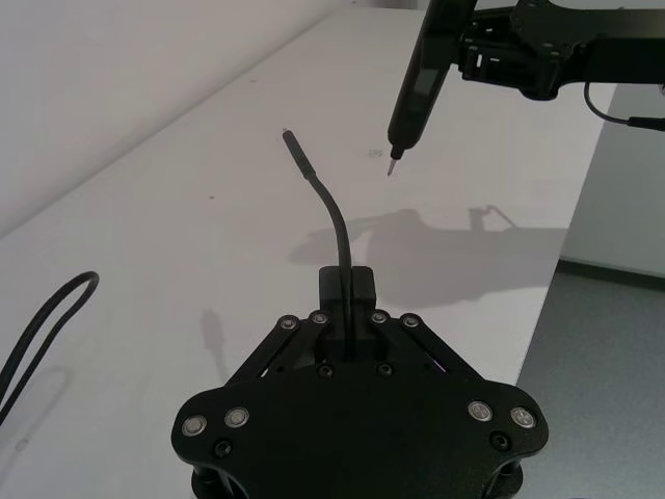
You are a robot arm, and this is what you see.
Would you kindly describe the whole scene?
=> A black gripper at the bottom of the view holds a thin, dark, slightly bent cable-like item over a pale surface. At the upper right, a black arm holds a pen-shaped tool with a narrow metallic tip pointing down, and a looped dark cable is visible at the left. Shadows fall across the pale surface, and part of the floor shows at the lower right.
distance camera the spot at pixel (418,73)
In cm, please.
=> 25.6 cm
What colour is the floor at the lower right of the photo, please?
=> Grey
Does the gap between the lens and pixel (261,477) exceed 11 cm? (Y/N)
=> N
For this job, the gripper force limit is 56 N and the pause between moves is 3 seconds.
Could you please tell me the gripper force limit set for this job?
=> 56 N
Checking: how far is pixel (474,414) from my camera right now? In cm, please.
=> 10.4 cm
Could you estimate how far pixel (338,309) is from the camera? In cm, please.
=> 15.8 cm
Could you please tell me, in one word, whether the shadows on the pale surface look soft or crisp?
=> Soft
